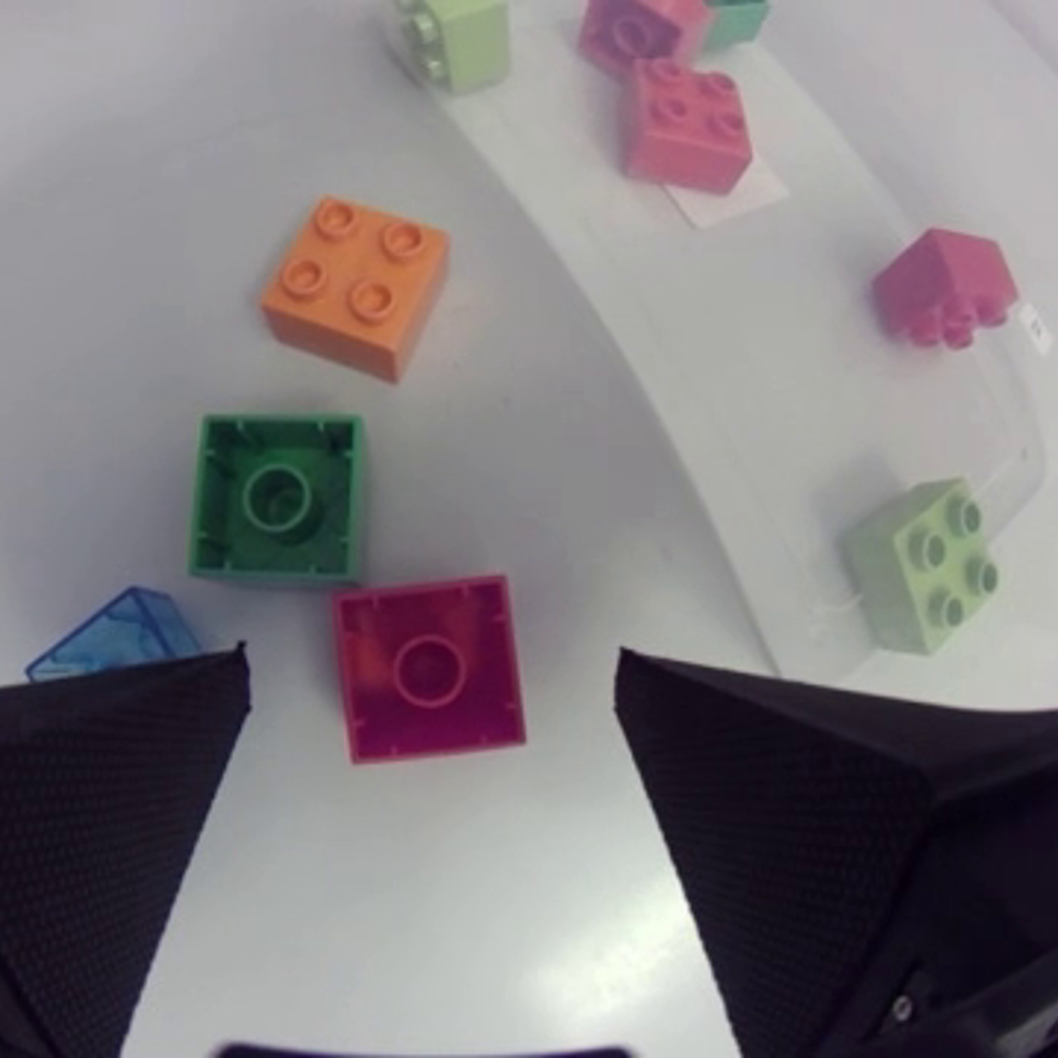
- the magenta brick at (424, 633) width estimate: 0.03 m
